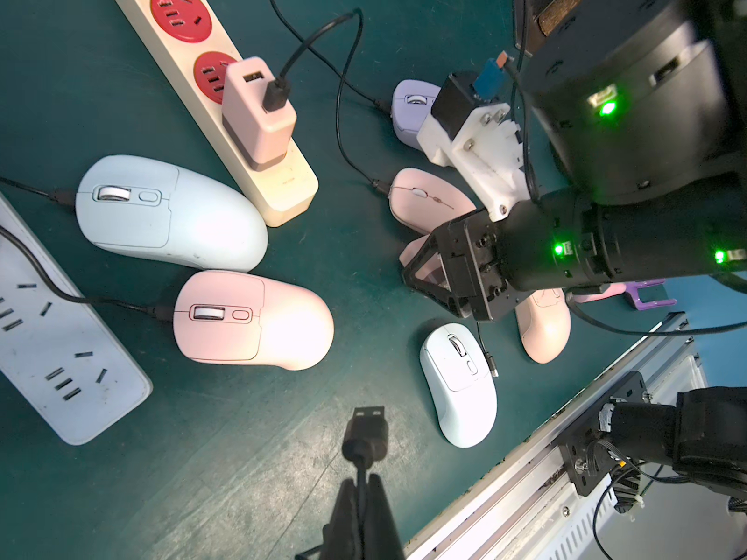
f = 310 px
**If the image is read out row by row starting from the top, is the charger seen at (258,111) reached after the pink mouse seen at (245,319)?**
No.

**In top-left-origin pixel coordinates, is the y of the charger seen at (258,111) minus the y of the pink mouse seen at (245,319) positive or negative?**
Negative.

